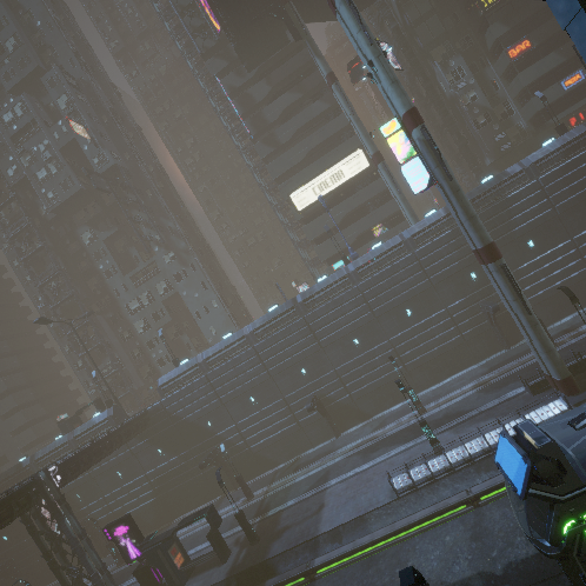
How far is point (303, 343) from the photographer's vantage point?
36822mm

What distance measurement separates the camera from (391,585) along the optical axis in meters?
16.9

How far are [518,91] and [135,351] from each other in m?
59.1

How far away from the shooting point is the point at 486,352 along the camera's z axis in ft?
111

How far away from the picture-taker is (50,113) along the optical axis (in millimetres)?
57107

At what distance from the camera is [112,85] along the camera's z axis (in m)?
63.3

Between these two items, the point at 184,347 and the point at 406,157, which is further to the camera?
the point at 184,347

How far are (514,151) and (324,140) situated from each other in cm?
2248

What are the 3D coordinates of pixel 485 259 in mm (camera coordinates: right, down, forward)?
(11486, -1939, 22024)

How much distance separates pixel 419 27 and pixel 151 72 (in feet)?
190

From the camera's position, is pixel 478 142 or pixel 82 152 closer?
pixel 478 142

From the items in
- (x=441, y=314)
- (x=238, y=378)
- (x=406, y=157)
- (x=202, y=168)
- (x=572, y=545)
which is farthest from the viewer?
(x=202, y=168)

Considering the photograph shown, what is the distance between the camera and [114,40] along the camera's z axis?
8025 cm

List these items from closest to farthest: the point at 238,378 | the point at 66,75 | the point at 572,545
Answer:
the point at 572,545 → the point at 238,378 → the point at 66,75

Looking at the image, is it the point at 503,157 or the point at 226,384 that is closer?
the point at 226,384

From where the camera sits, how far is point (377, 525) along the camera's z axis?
21044 millimetres

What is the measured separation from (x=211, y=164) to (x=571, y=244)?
65737 millimetres

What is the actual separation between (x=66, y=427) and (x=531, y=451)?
163ft

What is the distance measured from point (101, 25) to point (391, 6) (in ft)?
208

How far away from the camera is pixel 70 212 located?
5708 cm

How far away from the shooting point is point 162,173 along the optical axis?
62268mm

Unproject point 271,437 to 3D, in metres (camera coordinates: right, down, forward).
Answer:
(-2.16, 14.82, 37.81)

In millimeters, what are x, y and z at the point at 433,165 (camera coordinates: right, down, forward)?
(8253, -7379, 22067)
